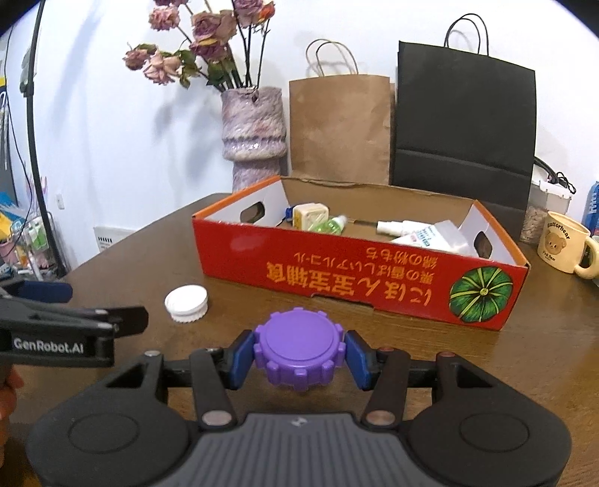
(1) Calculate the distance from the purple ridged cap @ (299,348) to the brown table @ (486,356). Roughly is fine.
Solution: 17 centimetres
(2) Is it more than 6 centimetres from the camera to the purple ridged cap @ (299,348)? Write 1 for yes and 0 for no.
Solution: 1
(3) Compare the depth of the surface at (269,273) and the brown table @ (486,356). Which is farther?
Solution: the surface at (269,273)
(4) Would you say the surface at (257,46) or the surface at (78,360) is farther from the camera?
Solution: the surface at (257,46)
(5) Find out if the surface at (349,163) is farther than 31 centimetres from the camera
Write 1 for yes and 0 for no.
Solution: 1
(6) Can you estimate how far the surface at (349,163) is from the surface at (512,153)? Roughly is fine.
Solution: 30 centimetres
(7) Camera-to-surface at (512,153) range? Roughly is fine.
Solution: 33 centimetres
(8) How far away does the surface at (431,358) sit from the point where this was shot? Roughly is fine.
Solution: 19 centimetres
